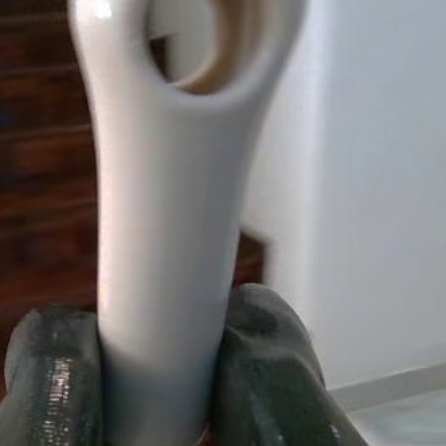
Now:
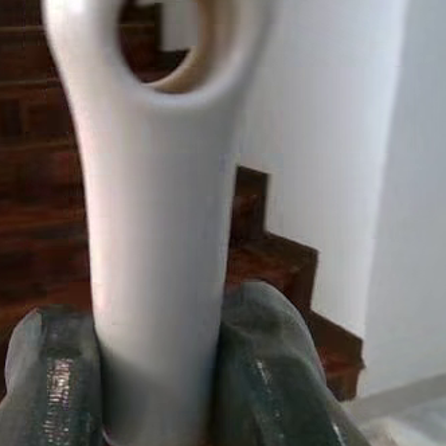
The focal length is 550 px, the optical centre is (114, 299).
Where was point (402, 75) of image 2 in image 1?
[325, 63]
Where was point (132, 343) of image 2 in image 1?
moved
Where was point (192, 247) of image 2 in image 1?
moved
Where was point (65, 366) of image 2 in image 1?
on the gripper
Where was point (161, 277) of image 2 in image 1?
moved
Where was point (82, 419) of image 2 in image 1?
on the gripper
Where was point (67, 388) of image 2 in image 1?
on the gripper
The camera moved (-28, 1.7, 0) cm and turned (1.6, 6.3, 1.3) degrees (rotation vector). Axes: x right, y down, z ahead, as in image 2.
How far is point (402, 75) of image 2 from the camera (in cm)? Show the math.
Match in image 1: (325, 63)
Lens distortion: small
With the camera's turn undone = (325, 63) rotated by (-1.6, -6.3, -1.3) degrees = (251, 85)
Parallax in x = 251 − 402 = -151 px
Pixels from centre = 251 − 114 = 137 px
Depth = (focal length × move right − pixels from centre × move ahead) / parallax = (550 × (-28) − 137 × 0) / (-151) = (-15400 − 0) / (-151) = -15400 / (-151) = 102.0 cm
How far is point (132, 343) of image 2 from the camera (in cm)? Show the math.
Match in image 1: it moved, so can't triangulate
Depth ≈ 8.0 cm
